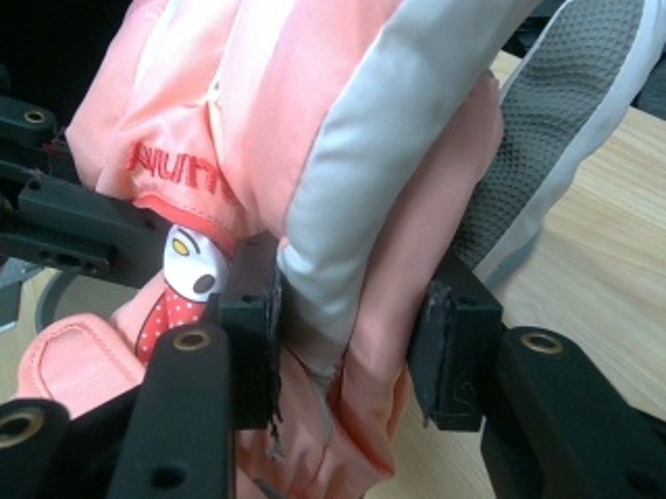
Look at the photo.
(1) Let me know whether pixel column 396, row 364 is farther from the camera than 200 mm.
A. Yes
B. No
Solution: B. No
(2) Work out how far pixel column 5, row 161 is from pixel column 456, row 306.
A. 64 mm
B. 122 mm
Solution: B. 122 mm
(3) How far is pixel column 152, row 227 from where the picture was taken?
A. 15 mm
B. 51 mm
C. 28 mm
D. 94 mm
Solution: D. 94 mm
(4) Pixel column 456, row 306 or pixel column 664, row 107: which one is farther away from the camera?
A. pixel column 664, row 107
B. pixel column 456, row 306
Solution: A. pixel column 664, row 107
